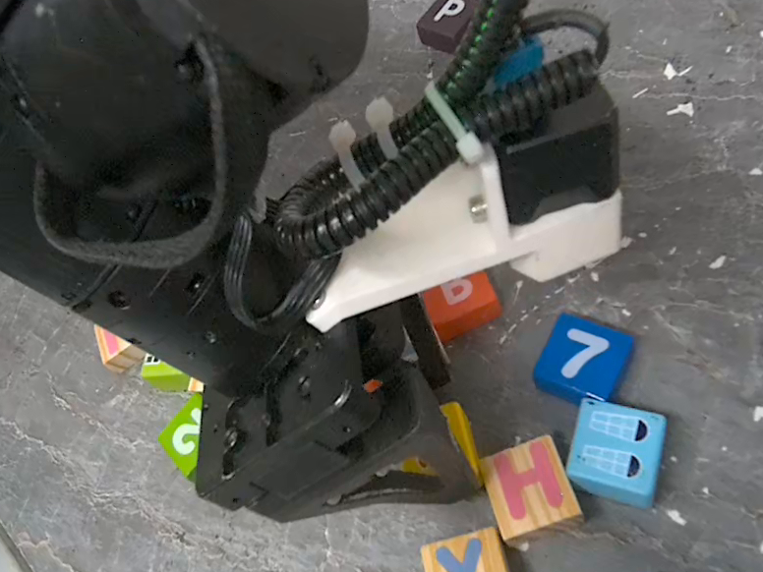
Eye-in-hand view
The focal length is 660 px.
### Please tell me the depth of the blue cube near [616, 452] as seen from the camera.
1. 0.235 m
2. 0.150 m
1

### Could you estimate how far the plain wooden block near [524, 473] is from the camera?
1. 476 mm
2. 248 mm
2

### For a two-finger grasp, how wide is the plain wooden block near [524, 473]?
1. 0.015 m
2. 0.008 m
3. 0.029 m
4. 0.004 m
3

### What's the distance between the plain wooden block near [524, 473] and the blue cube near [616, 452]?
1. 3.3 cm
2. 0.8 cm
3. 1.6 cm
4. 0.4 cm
1

